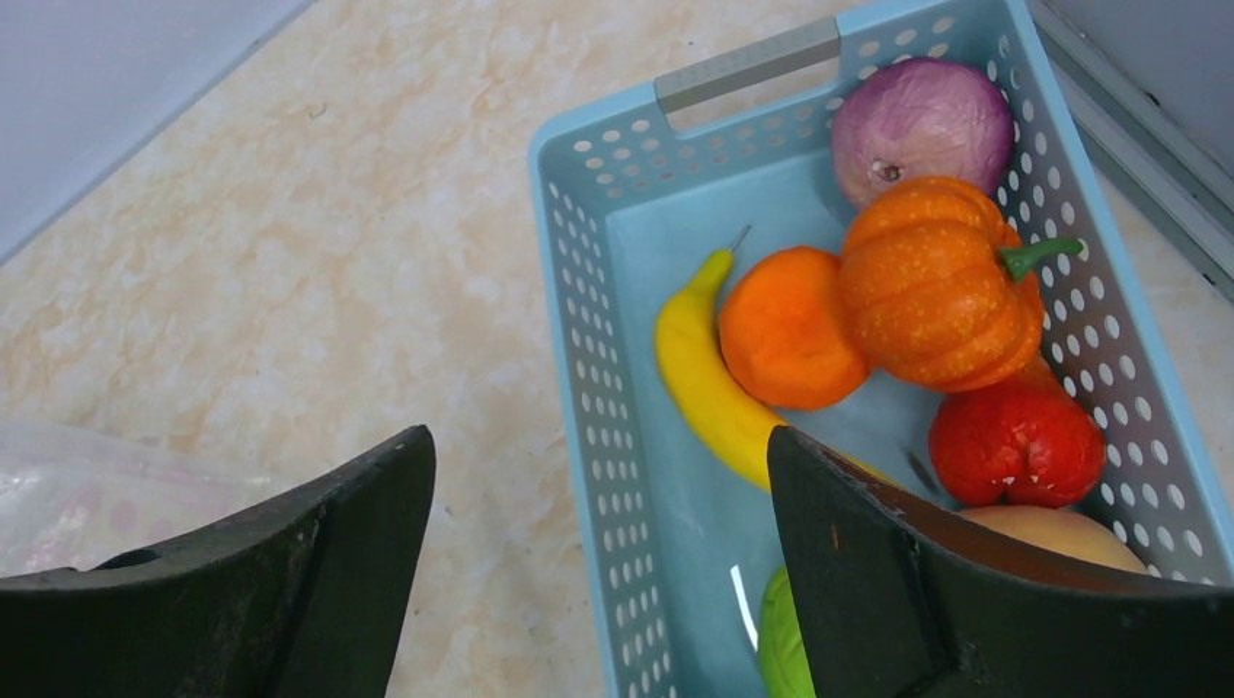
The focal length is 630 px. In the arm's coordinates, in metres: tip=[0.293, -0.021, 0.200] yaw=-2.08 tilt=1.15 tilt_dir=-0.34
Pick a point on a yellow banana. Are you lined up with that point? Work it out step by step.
Yellow banana: at (731, 420)
Spot straight below the gripper: (729, 478)
Offset right in the picture: about 0.008 m
Offset up in the picture: about 0.024 m
Picture right, in the arm's axes = (cos(yaw), sin(yaw)) = (cos(-2.08), sin(-2.08)) = (-0.487, -0.873)
Picture up, in the arm's axes = (-sin(yaw), cos(yaw)) = (0.873, -0.487)
Move = offset right * picture right + offset up * picture up = 0.008 * (-0.487, -0.873) + 0.024 * (0.873, -0.487) = (0.017, -0.019) m
Goal = tip + move = (0.293, -0.021) + (0.017, -0.019) = (0.310, -0.040) m
Length of the move = sqrt(0.017^2 + (-0.019)^2) = 0.025 m
Lined up (within 0.02 m)? 0.025 >= 0.02, so no
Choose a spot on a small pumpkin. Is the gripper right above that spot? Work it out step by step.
Small pumpkin: at (940, 294)
Spot straight below the gripper: (729, 478)
Offset right in the picture: about 0.091 m
Offset up in the picture: about 0.055 m
Picture right, in the arm's axes = (cos(yaw), sin(yaw)) = (cos(-2.08), sin(-2.08)) = (-0.487, -0.873)
Picture up, in the arm's axes = (-sin(yaw), cos(yaw)) = (0.873, -0.487)
Move = offset right * picture right + offset up * picture up = 0.091 * (-0.487, -0.873) + 0.055 * (0.873, -0.487) = (0.004, -0.106) m
Goal = tip + move = (0.293, -0.021) + (0.004, -0.106) = (0.297, -0.127) m
Length of the move = sqrt(0.004^2 + (-0.106)^2) = 0.106 m
Lined up (within 0.02 m)? 0.106 >= 0.02, so no
